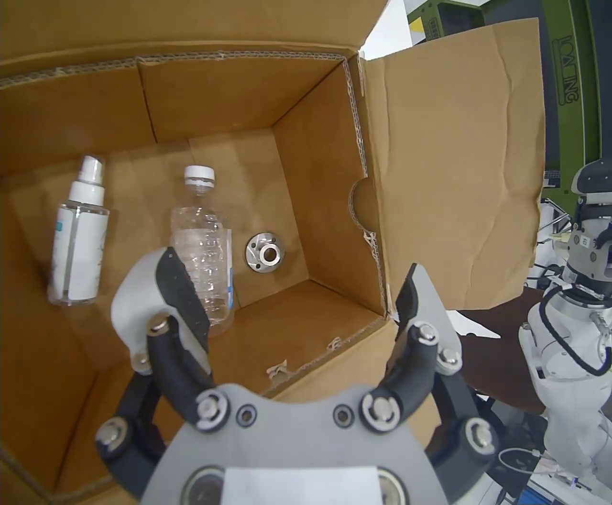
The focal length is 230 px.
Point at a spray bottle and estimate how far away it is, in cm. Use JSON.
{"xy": [79, 239], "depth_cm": 19.5}
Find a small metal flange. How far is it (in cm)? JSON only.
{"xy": [264, 253], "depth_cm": 31.8}
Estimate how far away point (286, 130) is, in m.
0.277
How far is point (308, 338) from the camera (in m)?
0.235
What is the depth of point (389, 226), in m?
0.219
